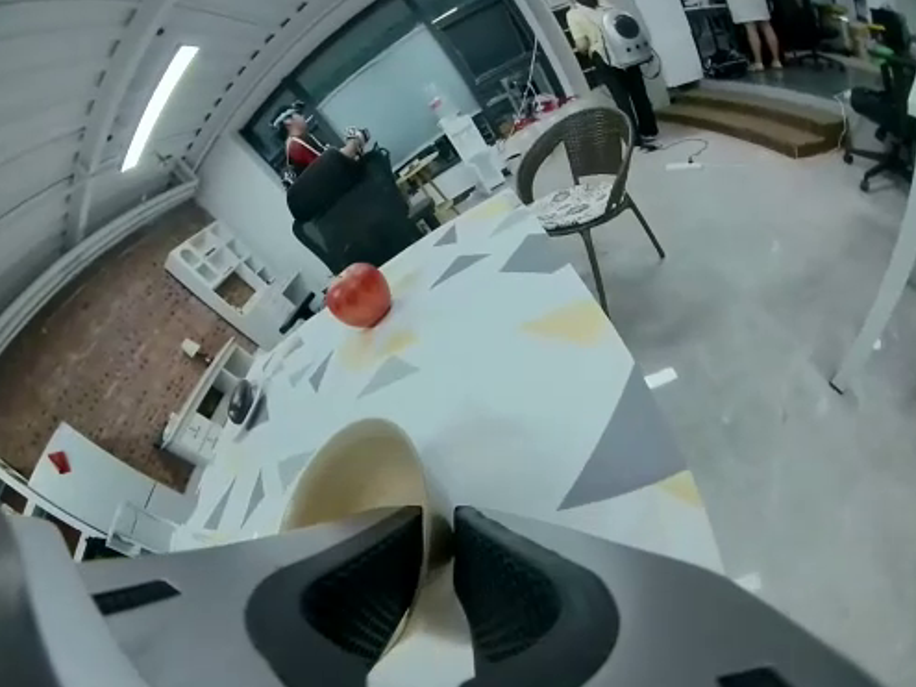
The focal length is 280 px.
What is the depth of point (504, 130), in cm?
253.2
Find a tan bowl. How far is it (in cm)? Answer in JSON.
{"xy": [341, 474], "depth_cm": 15.0}
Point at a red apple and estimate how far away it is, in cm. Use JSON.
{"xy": [361, 295], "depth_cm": 31.1}
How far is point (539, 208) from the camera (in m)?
1.011
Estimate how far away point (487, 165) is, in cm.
253.1
